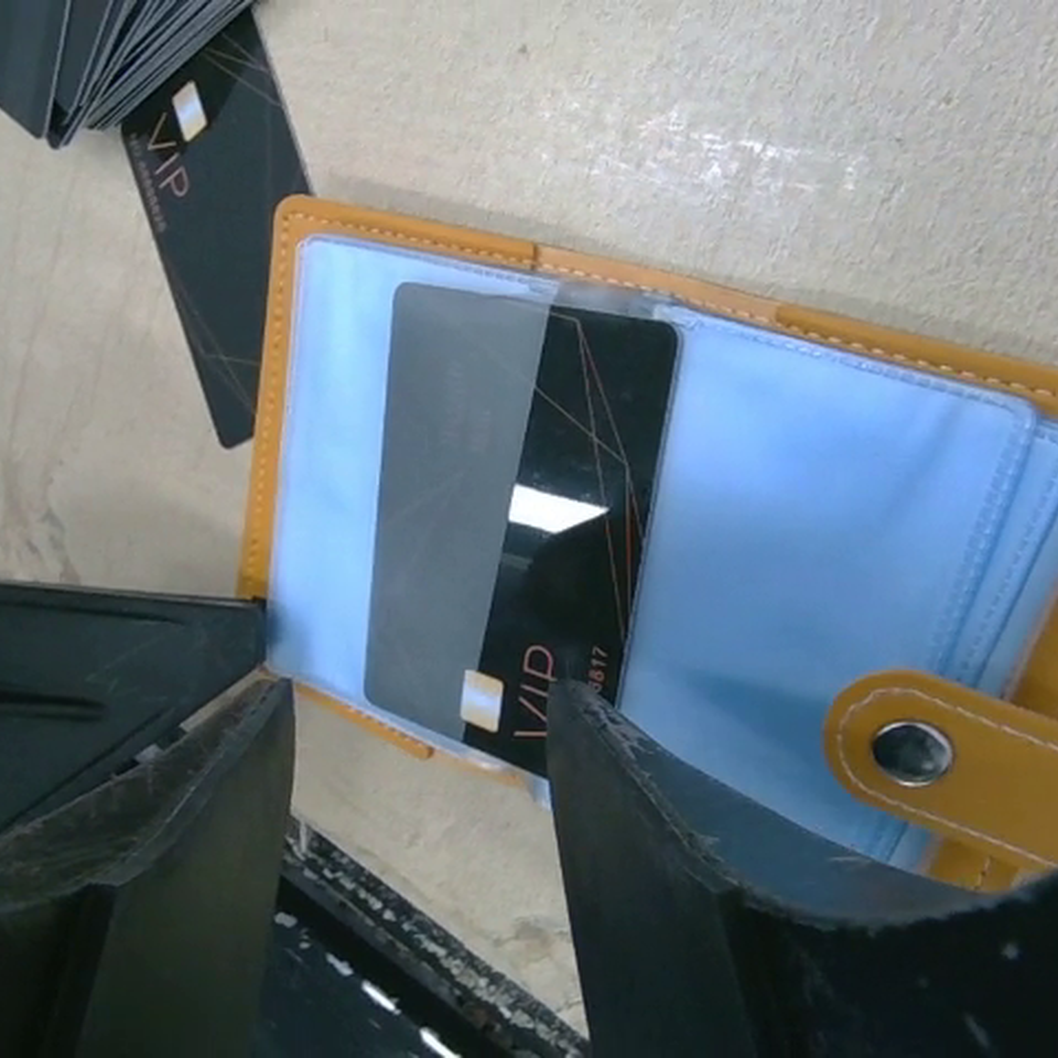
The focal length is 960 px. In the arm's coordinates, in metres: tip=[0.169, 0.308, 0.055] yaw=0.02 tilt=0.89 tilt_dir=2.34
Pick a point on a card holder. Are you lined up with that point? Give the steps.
Card holder: at (1023, 629)
Where the gripper would land if lowered straight down: (532, 659)
Gap right in the picture ≈ 0.074 m
Gap up in the picture ≈ 0.018 m
Picture right, in the arm's axes = (cos(yaw), sin(yaw)) = (cos(0.02), sin(0.02)) = (1.000, 0.020)
Picture up, in the arm's axes = (-sin(yaw), cos(yaw)) = (-0.020, 1.000)
Move = gap right × picture right + gap up × picture up = 0.074 × (1.000, 0.020) + 0.018 × (-0.020, 1.000) = (0.074, 0.019) m
Target = tip + move = (0.169, 0.308) + (0.074, 0.019) = (0.243, 0.327) m
Length of the move = √(0.074² + 0.019²) = 0.076 m
Lined up (within 0.02 m)? 0.076 ≥ 0.02, so no
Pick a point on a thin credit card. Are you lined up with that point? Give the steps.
Thin credit card: at (212, 144)
Where the gripper would land if lowered straight down: (532, 659)
Gap right in the picture ≈ -0.095 m
Gap up in the picture ≈ 0.100 m
Picture right, in the arm's axes = (cos(yaw), sin(yaw)) = (cos(0.02), sin(0.02)) = (1.000, 0.020)
Picture up, in the arm's axes = (-sin(yaw), cos(yaw)) = (-0.020, 1.000)
Move = gap right × picture right + gap up × picture up = -0.095 × (1.000, 0.020) + 0.100 × (-0.020, 1.000) = (-0.097, 0.098) m
Target = tip + move = (0.169, 0.308) + (-0.097, 0.098) = (0.072, 0.406) m
Length of the move = √((-0.097)² + 0.098²) = 0.138 m
Lined up (within 0.02 m)? 0.138 ≥ 0.02, so no
